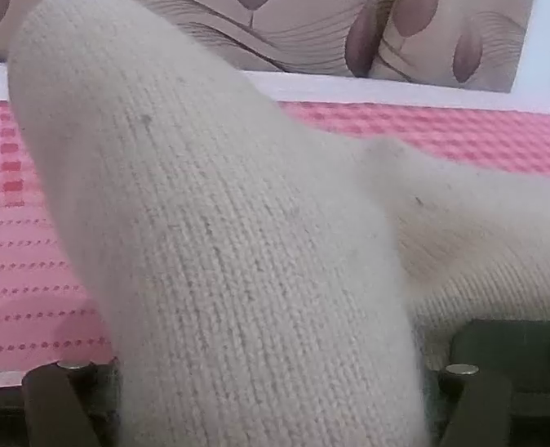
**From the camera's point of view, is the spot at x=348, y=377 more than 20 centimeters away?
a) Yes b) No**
b

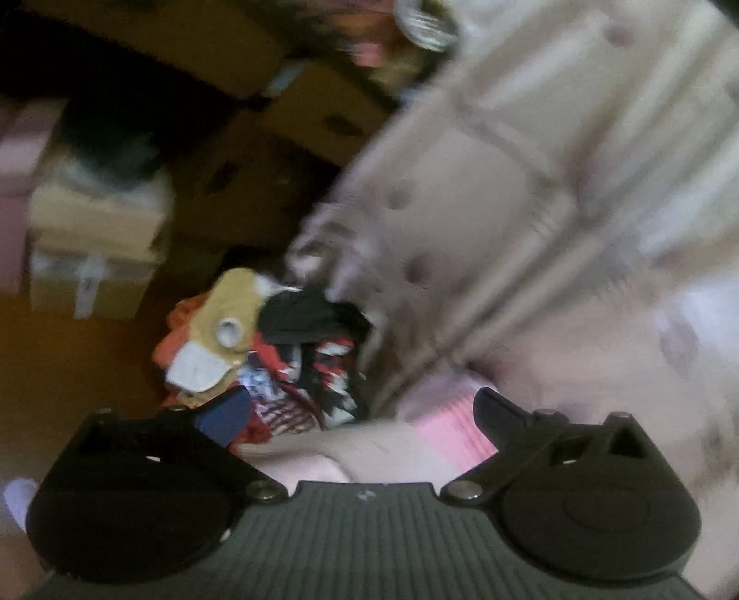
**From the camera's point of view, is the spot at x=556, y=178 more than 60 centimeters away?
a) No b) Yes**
a

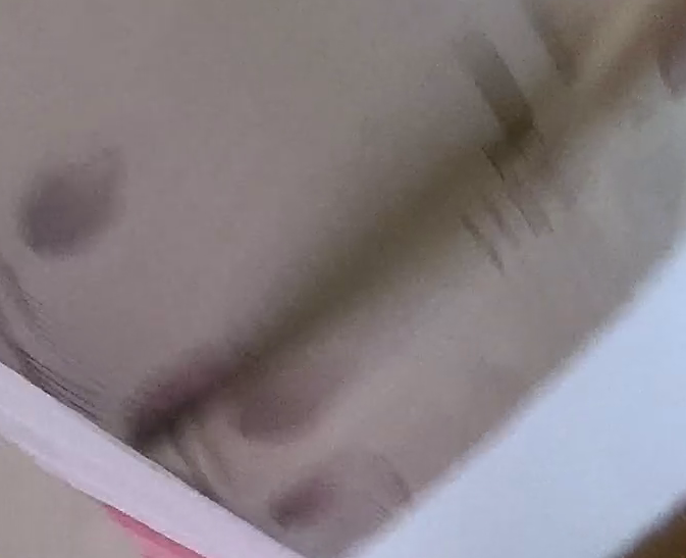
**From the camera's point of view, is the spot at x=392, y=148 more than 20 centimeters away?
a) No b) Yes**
b

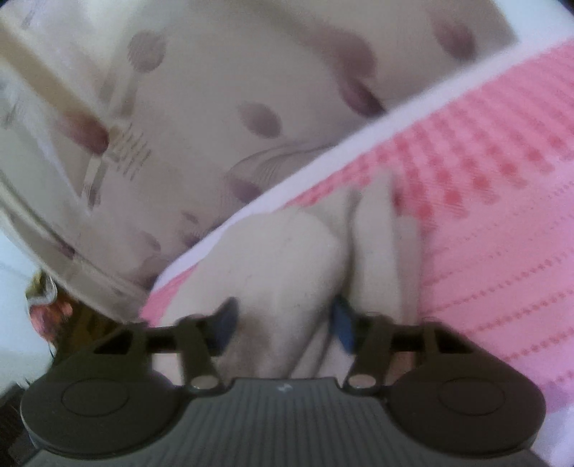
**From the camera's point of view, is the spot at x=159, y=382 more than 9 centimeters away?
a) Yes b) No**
b

